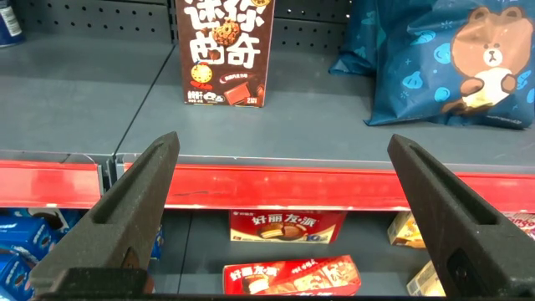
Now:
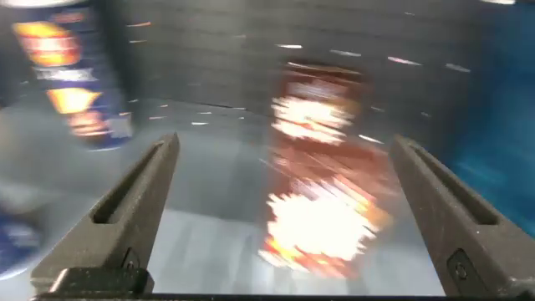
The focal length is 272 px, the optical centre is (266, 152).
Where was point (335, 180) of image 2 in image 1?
out of view
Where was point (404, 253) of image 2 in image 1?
[318, 94]
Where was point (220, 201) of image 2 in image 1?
[137, 73]
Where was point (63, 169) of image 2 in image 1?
out of view
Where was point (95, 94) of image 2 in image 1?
out of view
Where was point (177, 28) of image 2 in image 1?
out of view
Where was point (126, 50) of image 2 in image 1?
out of view
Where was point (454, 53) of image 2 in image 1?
out of view
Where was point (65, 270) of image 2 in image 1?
on the gripper
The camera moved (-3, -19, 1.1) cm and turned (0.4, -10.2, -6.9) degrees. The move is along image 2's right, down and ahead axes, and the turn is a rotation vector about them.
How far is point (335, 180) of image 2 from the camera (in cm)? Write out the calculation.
Same point in image 1: out of view, so can't triangulate
Depth by eye ≈ 20.9 cm
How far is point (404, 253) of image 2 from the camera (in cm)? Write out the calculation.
Same point in image 1: (318, 94)
Lens distortion: small
With the camera's turn undone = (318, 94) rotated by (-0.4, 10.2, 6.9) degrees = (377, 103)
Disparity in y = 103 − 253 = -150 px
Pixels from centre = 103 − 152 = -49 px
Depth = (focal length × move down − pixels from centre × move ahead) ÷ disparity = (272 × (-19) − (-49) × 1.1) ÷ (-150) = (-5168 − (-53.9)) ÷ (-150) = -5114.1 ÷ (-150) = 34.1 cm
